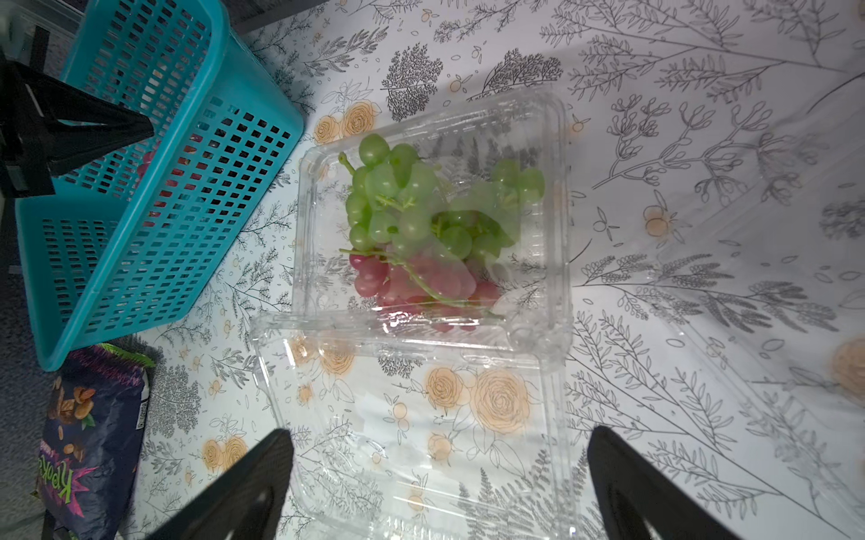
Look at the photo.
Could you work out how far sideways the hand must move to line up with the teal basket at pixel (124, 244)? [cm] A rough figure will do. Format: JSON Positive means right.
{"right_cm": -25}
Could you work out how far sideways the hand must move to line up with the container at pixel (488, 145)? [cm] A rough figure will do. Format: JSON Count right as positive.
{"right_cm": 4}
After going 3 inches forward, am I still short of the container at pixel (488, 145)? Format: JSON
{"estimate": true}
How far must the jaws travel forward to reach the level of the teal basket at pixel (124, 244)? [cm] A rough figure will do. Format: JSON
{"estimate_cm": 16}
